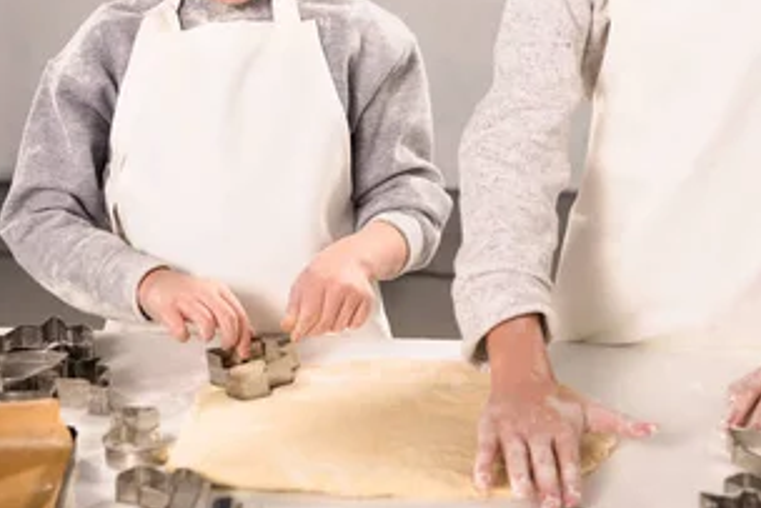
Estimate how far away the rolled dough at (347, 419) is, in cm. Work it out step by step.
Edges: (178, 431), (478, 431)
Actual size parallel to the image plane ≈ 20.8 cm
Size in pixels = 478 - 178 = 300 px
Focal length ≈ 1520 px
Depth = focal length * actual size / size in pixels = 1520 * 20.8 / 300 = 105.4 cm
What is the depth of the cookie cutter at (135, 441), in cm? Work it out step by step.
Edges: (127, 404), (127, 468)
Actual size parallel to the image plane ≈ 4.4 cm
Size in pixels = 468 - 404 = 64 px
Depth = focal length * actual size / size in pixels = 1520 * 4.4 / 64 = 104.5 cm
